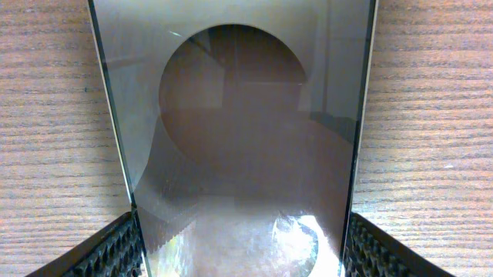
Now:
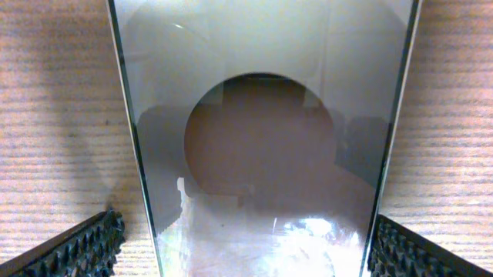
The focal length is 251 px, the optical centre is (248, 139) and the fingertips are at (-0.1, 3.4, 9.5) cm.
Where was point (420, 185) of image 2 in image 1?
[397, 150]
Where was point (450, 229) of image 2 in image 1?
[428, 195]
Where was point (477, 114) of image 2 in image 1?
[448, 76]
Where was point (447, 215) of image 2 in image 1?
[425, 180]
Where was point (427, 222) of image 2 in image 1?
[406, 188]
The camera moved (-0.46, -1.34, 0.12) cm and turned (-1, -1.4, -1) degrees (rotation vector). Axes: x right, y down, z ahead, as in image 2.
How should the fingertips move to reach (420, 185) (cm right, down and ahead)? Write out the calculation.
Same point in image 1: (397, 150)
Lens distortion: small
With the camera's turn undone = (397, 150) rotated by (1, 1.4, 1) degrees = (405, 148)
Shift in y = 148 - 185 = -37 px
Pixels from centre = 148 - 139 = 9 px
Depth = (focal length × move down - pixels from centre × move ahead) / shift = (251 × (-1.34) - 9 × 0.12) / (-37) = (-336.34 - 1.08) / (-37) = -337.42 / (-37) = 9.1 cm
Right of the camera = (x - centre x) × depth / focal length = (420 - 248) × 9.1 / 251 = 6.2 cm
Down from the camera = (y - centre y) × depth / focal length = (185 - 139) × 9.1 / 251 = 1.7 cm
Offset = (right, down, depth) - fingertips = (6.2, 1.7, 9.1) - (-0.1, 3.4, 9.5) = (6.3, -1.7, -0.4) cm
Between the fingers? no
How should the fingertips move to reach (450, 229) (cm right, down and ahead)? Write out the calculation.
Same point in image 1: (428, 195)
Lens distortion: small
With the camera's turn undone = (428, 195) rotated by (1, 1.4, 1) degrees = (436, 195)
Shift in y = 195 - 229 = -34 px
Pixels from centre = 195 - 139 = 56 px
Depth = (focal length × move down - pixels from centre × move ahead) / shift = (251 × (-1.34) - 56 × 0.12) / (-34) = (-336.34 - 6.72) / (-34) = -343.06 / (-34) = 10.1 cm
Right of the camera = (x - centre x) × depth / focal length = (450 - 248) × 10.1 / 251 = 8.1 cm
Down from the camera = (y - centre y) × depth / focal length = (229 - 139) × 10.1 / 251 = 3.6 cm
Offset = (right, down, depth) - fingertips = (8.1, 3.6, 10.1) - (-0.1, 3.4, 9.5) = (8.2, 0.2, 0.6) cm
Between the fingers? no
